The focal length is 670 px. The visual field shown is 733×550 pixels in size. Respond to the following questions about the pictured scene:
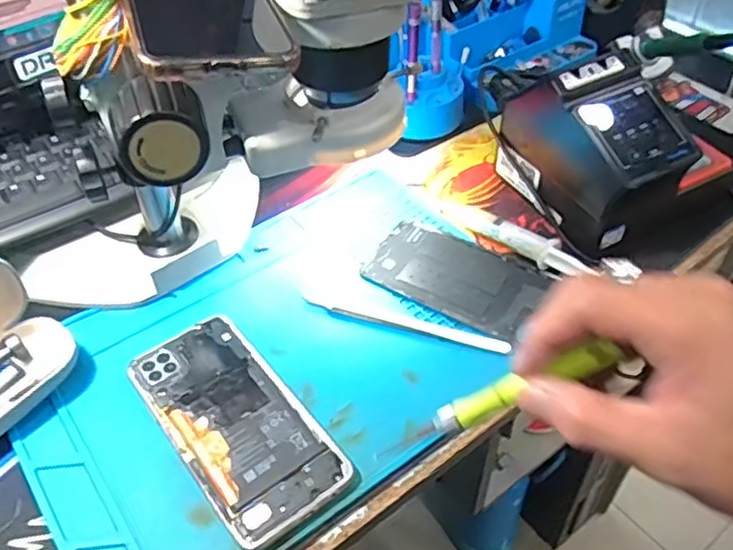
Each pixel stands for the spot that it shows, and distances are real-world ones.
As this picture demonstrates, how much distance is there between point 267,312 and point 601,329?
27.6 cm

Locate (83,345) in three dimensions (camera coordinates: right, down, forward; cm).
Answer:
(-19.3, 4.8, 46.1)

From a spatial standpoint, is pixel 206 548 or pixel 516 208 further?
pixel 516 208

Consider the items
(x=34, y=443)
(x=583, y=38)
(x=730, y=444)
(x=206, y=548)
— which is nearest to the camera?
(x=730, y=444)

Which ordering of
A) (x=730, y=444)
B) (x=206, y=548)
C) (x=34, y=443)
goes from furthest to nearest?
(x=34, y=443), (x=206, y=548), (x=730, y=444)

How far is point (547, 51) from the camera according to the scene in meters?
0.672

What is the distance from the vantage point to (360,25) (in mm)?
389

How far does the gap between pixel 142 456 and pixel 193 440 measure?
32mm

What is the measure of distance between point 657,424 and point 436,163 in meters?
0.386

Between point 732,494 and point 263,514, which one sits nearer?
point 732,494

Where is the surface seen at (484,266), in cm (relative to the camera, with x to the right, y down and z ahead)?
(8.7, -0.6, 50.0)

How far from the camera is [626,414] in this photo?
0.799 feet

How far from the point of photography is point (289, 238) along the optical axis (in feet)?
1.721

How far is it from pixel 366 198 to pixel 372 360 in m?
0.162

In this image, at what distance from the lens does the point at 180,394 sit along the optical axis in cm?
42.3

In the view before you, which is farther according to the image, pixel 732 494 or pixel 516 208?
pixel 516 208

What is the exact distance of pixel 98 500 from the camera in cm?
38.4

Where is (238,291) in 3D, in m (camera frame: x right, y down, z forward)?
(-0.092, 0.012, 0.486)

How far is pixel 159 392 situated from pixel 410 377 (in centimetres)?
15.9

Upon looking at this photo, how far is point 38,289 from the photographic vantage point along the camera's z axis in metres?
0.483

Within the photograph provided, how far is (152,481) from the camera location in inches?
15.39

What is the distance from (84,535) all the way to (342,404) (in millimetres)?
162

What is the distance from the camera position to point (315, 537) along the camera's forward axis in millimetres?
374
